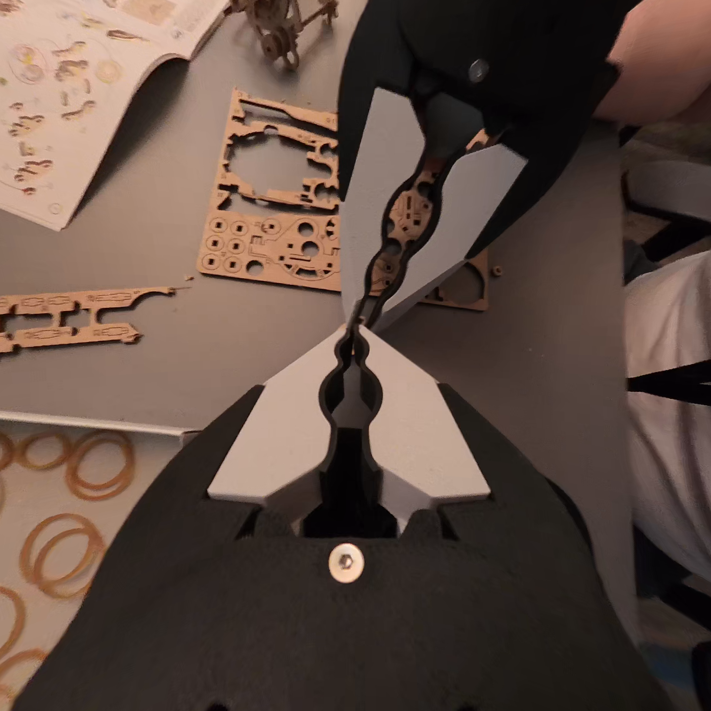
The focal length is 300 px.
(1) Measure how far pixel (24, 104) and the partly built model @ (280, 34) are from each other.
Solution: 15.8 cm
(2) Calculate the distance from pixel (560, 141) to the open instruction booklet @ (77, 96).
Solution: 25.6 cm
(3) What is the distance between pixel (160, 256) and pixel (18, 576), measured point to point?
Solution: 16.2 cm
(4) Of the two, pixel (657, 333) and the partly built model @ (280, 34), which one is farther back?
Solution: Pixel (657, 333)
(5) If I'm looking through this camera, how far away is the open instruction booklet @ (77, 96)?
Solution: 17.3 cm
